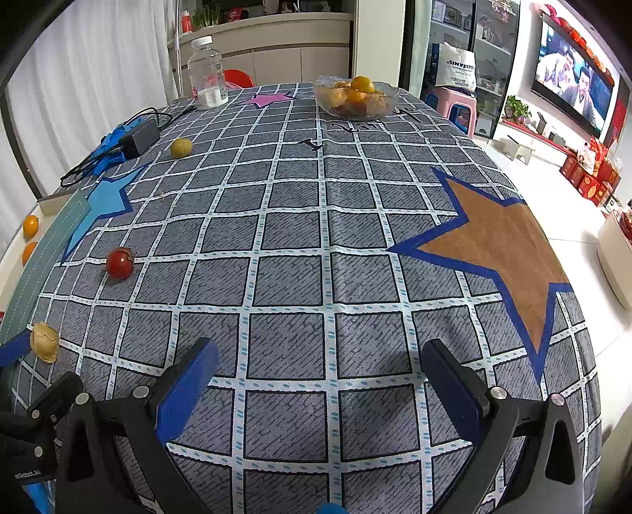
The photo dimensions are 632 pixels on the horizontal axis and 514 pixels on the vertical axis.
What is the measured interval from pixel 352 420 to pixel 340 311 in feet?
0.179

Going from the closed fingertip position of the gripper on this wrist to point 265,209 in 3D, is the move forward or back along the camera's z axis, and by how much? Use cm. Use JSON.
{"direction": "forward", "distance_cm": 4.0}

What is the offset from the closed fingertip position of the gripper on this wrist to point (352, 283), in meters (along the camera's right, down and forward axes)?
(0.018, -0.029, 0.003)

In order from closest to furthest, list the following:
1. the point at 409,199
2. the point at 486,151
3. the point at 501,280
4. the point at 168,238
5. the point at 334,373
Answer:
1. the point at 334,373
2. the point at 501,280
3. the point at 168,238
4. the point at 409,199
5. the point at 486,151

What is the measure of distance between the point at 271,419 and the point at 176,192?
203mm

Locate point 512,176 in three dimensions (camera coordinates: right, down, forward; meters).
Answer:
(1.471, -0.704, 1.298)

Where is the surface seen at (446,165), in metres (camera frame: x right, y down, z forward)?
(0.133, -0.108, 0.211)

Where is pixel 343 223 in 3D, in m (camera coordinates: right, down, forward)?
(0.017, -0.030, 0.160)

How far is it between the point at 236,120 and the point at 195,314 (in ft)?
1.017

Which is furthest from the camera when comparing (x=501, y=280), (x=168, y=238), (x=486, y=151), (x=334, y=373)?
(x=486, y=151)

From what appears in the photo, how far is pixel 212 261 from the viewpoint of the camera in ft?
0.468

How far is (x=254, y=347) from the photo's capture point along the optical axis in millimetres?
111

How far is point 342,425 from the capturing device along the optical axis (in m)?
0.089

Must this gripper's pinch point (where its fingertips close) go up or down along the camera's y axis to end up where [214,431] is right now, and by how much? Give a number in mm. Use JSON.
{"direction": "down", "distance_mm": 37}

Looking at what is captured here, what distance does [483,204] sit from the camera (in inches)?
6.79

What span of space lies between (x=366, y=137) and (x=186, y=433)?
0.298m

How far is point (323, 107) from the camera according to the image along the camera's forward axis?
286mm

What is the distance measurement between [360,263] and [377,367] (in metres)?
0.061

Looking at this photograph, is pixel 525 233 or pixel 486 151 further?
pixel 486 151

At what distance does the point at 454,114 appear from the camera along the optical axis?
126.6 centimetres

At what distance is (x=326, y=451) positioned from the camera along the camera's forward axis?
3.26 inches

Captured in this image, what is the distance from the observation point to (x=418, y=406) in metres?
0.093

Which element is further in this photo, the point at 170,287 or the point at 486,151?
the point at 486,151

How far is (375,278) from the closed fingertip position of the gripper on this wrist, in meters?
0.044

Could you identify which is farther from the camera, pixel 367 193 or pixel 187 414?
pixel 367 193

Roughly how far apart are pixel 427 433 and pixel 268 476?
73 mm

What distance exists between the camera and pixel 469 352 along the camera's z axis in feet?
0.348
